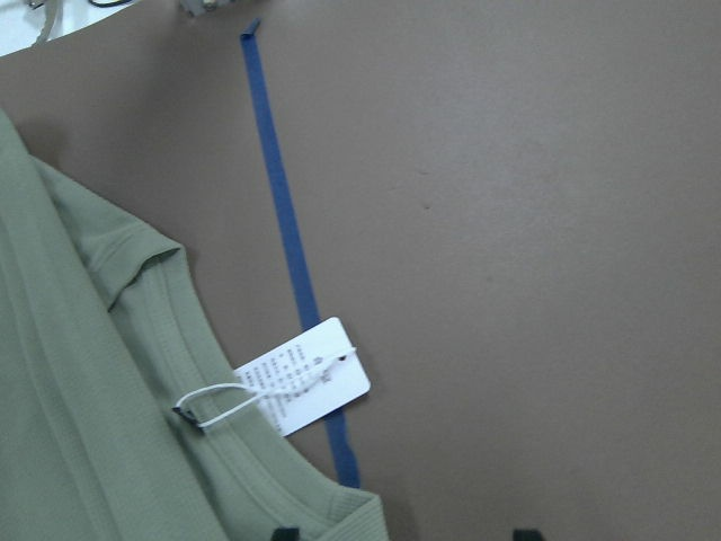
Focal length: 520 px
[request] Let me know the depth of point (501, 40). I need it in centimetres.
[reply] 30.6 centimetres
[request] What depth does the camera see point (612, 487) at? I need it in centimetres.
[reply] 20.9 centimetres
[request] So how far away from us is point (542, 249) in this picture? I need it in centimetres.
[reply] 25.2 centimetres
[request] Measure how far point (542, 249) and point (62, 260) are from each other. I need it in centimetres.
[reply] 25.9 centimetres
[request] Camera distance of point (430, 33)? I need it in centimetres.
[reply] 31.6 centimetres
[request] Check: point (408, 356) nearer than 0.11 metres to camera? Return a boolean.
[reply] false
